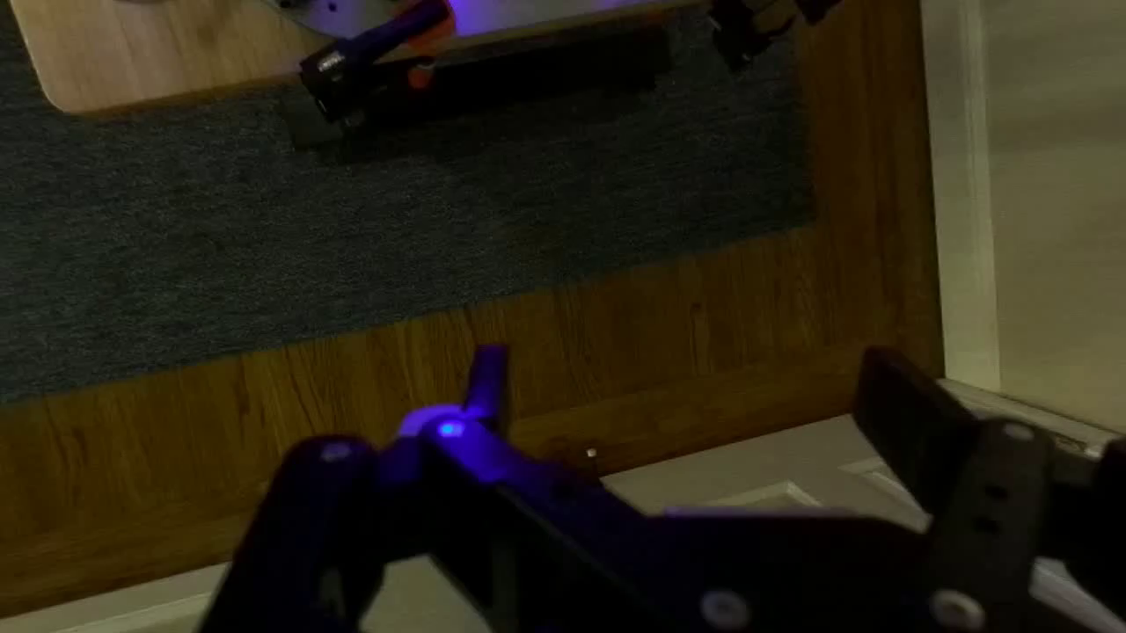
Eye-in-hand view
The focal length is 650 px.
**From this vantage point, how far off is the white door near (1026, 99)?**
around 1197 mm

